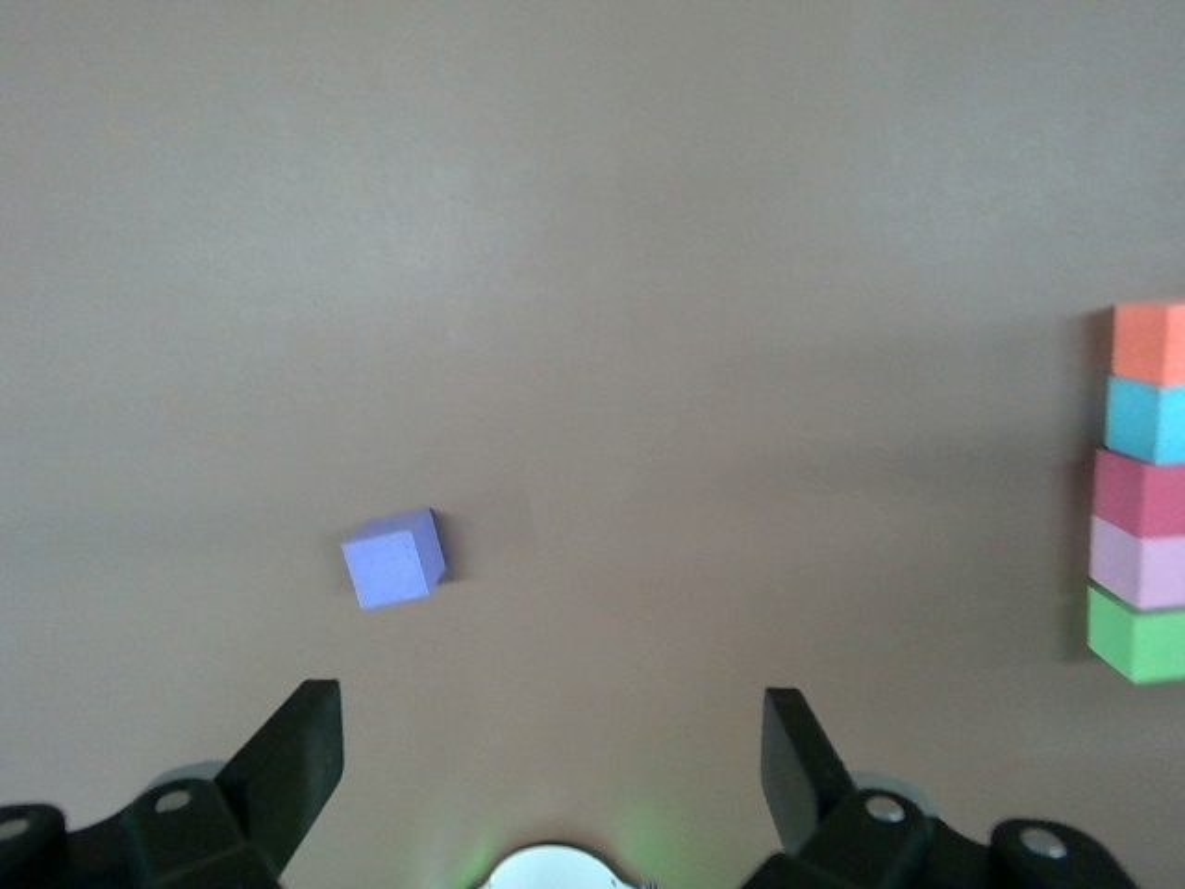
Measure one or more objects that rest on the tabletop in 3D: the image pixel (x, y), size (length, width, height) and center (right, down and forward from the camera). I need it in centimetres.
cyan cube: [391, 558]; [7.1, 6.5, 5.9]; [-16.6, 9.3, 62.0] cm

